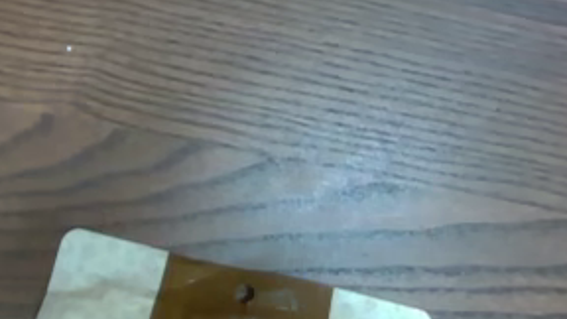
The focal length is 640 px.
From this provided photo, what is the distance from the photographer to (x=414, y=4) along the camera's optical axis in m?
0.29

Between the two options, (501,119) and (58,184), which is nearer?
(58,184)

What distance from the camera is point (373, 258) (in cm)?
27.3

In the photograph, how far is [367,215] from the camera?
0.27m

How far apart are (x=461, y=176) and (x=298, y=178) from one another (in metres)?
0.07

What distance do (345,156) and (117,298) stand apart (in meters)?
0.11

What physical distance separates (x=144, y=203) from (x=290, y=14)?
0.10 meters

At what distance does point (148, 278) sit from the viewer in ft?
0.83

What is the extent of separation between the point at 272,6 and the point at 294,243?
10.1 cm

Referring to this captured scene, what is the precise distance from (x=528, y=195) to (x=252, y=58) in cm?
13.1

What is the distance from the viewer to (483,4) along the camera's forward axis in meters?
0.29

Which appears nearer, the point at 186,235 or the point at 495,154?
the point at 186,235

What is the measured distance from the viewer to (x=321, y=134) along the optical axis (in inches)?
10.82

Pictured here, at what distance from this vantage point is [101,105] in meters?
0.26

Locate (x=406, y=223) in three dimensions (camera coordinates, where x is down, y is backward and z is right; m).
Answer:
(0.027, -0.276, 0.051)

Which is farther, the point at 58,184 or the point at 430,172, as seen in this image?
the point at 430,172

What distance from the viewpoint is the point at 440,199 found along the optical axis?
10.99 inches

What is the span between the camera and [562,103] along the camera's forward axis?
11.44 inches

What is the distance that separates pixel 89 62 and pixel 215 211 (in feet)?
0.27

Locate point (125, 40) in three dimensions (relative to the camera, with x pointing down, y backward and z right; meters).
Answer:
(-0.050, -0.267, -0.068)

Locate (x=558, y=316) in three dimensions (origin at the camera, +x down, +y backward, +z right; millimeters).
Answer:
(67, -281, 115)
